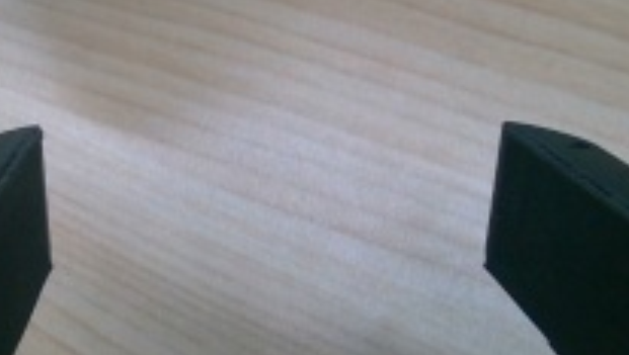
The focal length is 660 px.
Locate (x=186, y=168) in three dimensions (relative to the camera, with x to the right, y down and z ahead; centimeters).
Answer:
(-2.8, -0.2, 14.2)

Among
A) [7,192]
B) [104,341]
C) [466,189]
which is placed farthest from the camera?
[466,189]

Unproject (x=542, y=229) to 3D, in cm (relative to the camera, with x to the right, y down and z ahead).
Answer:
(2.9, 0.6, 9.1)

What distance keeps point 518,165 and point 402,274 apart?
0.154 feet

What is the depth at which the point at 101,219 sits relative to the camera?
0.14 m

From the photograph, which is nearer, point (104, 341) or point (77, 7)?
point (104, 341)

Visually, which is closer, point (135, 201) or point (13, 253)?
point (13, 253)

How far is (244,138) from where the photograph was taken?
0.15 m

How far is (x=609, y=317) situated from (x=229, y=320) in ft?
0.23

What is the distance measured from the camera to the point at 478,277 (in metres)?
0.14

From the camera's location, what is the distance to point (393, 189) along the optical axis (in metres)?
0.14

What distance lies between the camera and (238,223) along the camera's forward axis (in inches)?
5.42

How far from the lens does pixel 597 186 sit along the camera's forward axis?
8.2cm

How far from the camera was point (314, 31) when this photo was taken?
163 millimetres

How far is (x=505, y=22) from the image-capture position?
0.17m

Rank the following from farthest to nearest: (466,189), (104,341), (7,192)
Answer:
(466,189) → (104,341) → (7,192)

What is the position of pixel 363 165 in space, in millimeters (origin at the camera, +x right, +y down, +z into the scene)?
(10, -3, 147)

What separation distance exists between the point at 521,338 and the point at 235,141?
0.223ft

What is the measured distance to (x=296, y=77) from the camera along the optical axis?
0.16 m

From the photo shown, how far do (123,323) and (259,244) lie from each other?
0.03 metres

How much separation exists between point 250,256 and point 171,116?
0.125 feet

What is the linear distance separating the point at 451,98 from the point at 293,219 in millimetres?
48

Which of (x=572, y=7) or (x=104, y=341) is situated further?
(x=572, y=7)
